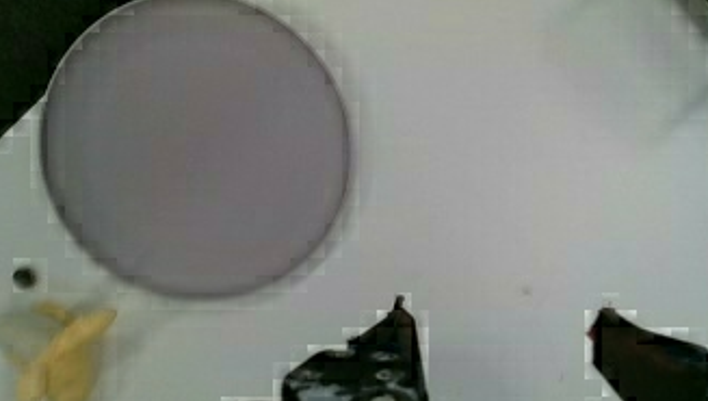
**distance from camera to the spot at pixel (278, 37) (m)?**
0.542 meters or so.

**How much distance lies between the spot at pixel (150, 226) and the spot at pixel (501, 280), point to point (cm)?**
roughly 28.4 centimeters

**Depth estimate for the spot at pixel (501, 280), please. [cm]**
Estimated at 53.9 centimeters.

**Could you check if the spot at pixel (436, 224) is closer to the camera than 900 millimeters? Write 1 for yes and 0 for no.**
1

